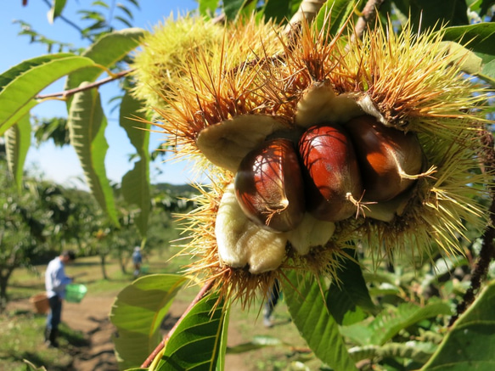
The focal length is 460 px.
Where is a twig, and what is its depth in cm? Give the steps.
Pixel: (86, 87)
Endpoints: (36, 98), (133, 70)
Apparent size = √((133 − 36)² + (98 − 70)²) = 101 px
Real size ≈ 5.2 cm
Distance = focal length × real size ÷ apparent size = 460 × 5.2 ÷ 101 = 23.7 cm
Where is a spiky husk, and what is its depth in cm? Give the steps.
Pixel: (347, 68)
Endpoints: (161, 106), (475, 154)
Apparent size = √((475 − 161)² + (154 − 106)²) = 318 px
Real size ≈ 10.0 cm
Distance = focal length × real size ÷ apparent size = 460 × 10.0 ÷ 318 = 14.5 cm
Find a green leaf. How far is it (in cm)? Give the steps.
Pixel: (140, 167)
Endpoints: (126, 91), (143, 237)
Apparent size = √((143 − 126)² + (237 − 91)²) = 147 px
Real size ≈ 8.1 cm
Distance = focal length × real size ÷ apparent size = 460 × 8.1 ÷ 147 = 25.3 cm
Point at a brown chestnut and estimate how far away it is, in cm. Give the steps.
Pixel: (329, 172)
Endpoints: (322, 126), (337, 221)
Apparent size = √((337 − 322)² + (221 − 126)²) = 96 px
Real size ≈ 2.9 cm
Distance = focal length × real size ÷ apparent size = 460 × 2.9 ÷ 96 = 13.9 cm
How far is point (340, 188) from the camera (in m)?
0.138
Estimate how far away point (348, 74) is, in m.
0.144
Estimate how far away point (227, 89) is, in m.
0.145
